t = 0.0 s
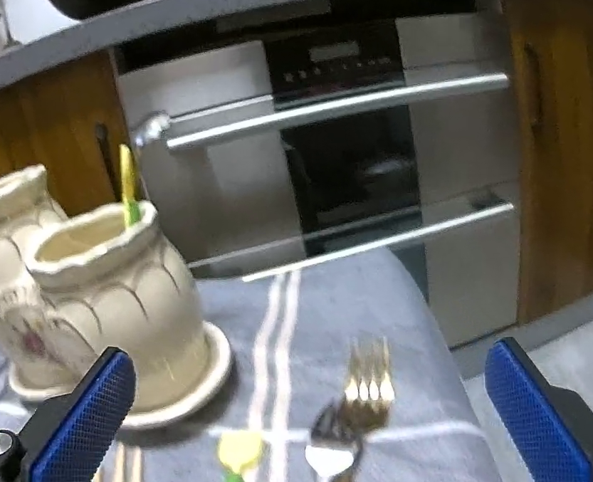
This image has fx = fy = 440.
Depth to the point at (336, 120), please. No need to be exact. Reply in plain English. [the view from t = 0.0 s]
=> Close to 59cm.
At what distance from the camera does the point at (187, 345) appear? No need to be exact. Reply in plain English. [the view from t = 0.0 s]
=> I'd estimate 23cm.
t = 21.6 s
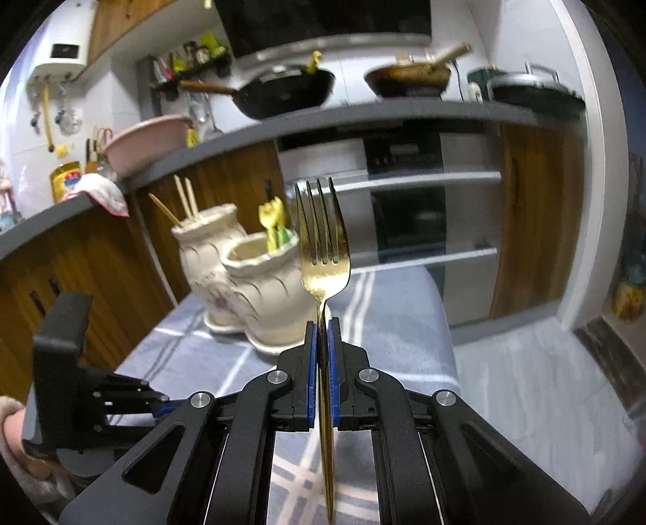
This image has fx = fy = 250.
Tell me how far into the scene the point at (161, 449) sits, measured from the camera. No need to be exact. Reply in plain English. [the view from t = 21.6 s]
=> I'd estimate 4cm.
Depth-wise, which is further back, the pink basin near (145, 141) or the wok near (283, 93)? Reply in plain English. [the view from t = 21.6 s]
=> The wok, it's more distant.
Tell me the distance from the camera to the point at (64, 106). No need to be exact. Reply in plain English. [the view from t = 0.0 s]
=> Roughly 51cm.
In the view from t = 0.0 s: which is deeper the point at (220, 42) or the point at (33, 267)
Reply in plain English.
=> The point at (220, 42) is deeper.
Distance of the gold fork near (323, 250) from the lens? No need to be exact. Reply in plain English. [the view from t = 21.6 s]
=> The camera is 15cm from the gold fork near (323, 250).
